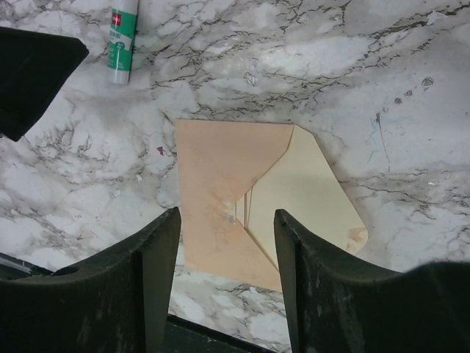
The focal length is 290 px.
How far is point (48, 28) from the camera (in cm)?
29.6
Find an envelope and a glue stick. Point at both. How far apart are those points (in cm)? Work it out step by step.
Envelope: at (244, 170), depth ≈ 25.4 cm
Glue stick: at (118, 18), depth ≈ 24.2 cm
Difference across the image ≈ 16.8 cm
Depth difference = 25.4 - 24.2 = 1.2 cm
Total distance = sqrt(difference across the image^2 + depth difference^2) = sqrt(16.8^2 + 1.2^2) = 16.8 cm
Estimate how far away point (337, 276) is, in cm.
6.3
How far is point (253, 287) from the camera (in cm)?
29.2
